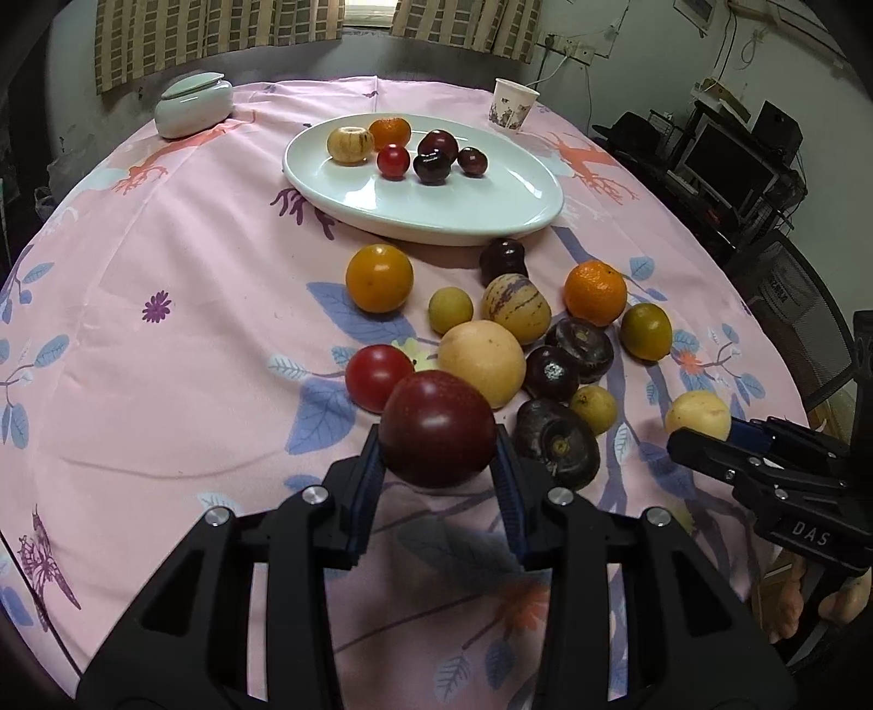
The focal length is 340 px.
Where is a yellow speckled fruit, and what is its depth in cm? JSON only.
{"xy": [513, 301], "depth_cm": 17.1}
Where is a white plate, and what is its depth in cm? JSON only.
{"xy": [516, 198], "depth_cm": 29.4}
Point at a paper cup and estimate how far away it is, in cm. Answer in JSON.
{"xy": [513, 99], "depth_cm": 39.4}
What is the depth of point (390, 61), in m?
0.815
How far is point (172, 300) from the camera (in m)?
0.167
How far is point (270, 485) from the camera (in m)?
0.124
